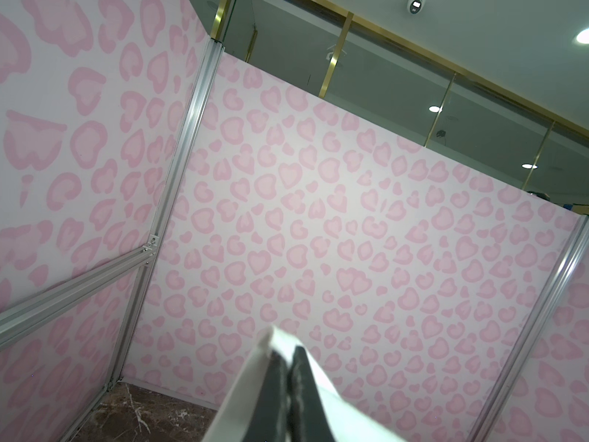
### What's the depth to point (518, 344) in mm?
About 838 millimeters.

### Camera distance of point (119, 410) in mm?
The depth is 642 millimeters.

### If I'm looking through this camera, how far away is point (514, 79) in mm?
The depth is 1829 millimeters.

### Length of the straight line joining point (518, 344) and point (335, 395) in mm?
Estimated: 1105 millimeters.

